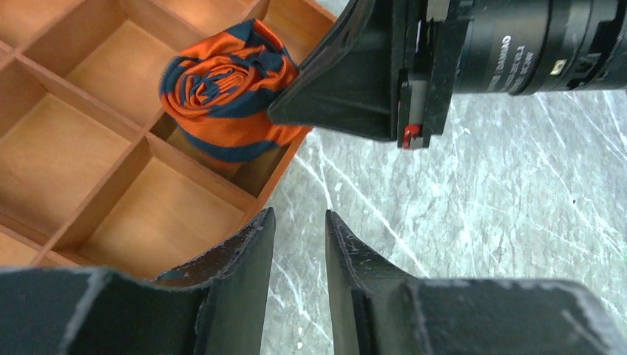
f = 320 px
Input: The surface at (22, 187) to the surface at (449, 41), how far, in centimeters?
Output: Roughly 26.6 centimeters in a straight line.
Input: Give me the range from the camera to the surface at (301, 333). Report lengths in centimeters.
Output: It's roughly 24.6 centimeters from the lens.
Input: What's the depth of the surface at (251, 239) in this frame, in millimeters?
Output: I'd say 103 millimeters.
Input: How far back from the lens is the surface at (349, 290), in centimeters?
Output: Approximately 6.2 centimeters.
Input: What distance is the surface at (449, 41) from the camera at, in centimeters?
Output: It's roughly 11.9 centimeters from the lens.
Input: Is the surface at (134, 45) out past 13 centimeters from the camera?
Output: Yes
